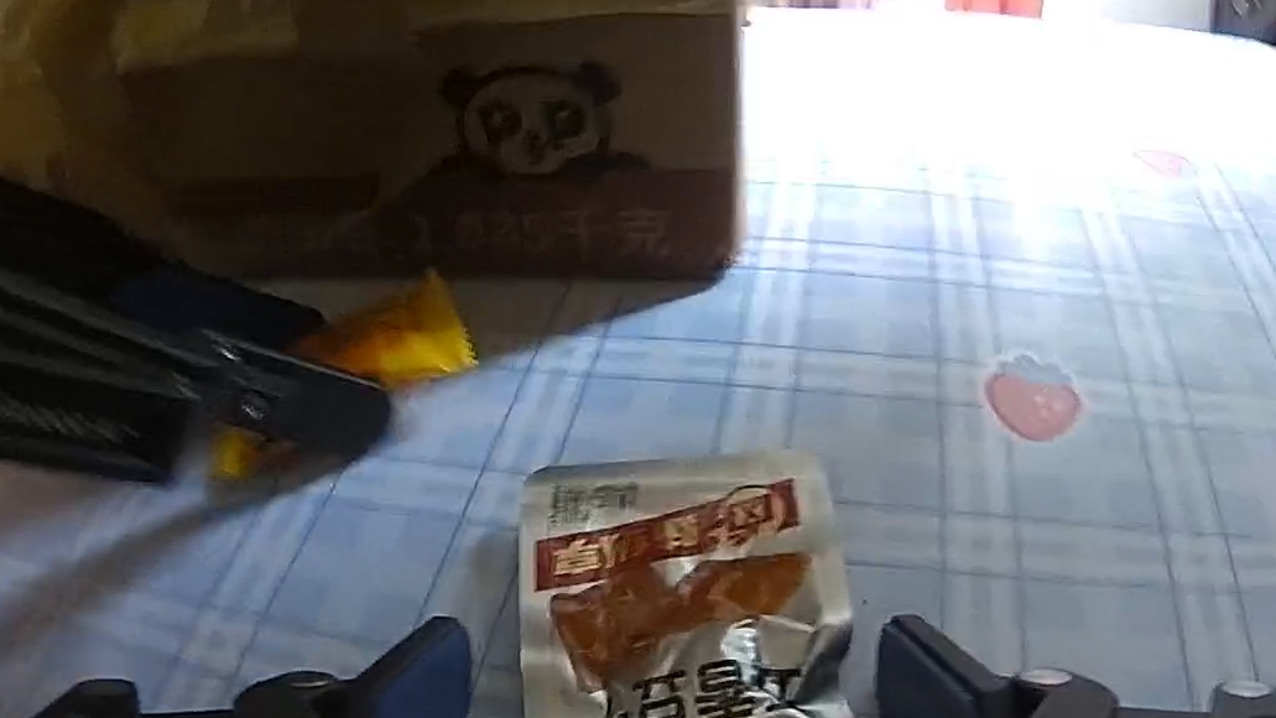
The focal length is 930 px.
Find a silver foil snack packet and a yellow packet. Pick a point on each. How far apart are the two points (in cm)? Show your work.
Silver foil snack packet: pixel (689, 672), depth ~ 13.5 cm
Yellow packet: pixel (404, 339), depth ~ 22.9 cm
Difference across the image ~ 9.0 cm
Depth difference = 22.9 - 13.5 = 9.4 cm
Distance = sqrt(difference across the image**2 + depth difference**2) = sqrt(9.0**2 + 9.4**2) = 13.0 cm
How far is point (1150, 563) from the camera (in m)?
0.173
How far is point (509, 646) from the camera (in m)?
0.165
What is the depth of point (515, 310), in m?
0.250
